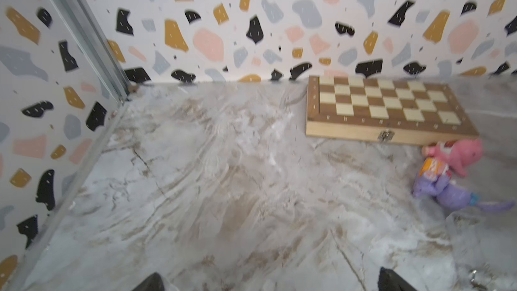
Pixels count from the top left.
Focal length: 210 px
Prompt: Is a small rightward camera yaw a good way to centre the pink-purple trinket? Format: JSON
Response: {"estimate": "yes"}

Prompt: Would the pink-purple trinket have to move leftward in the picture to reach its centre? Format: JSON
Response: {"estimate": "yes"}

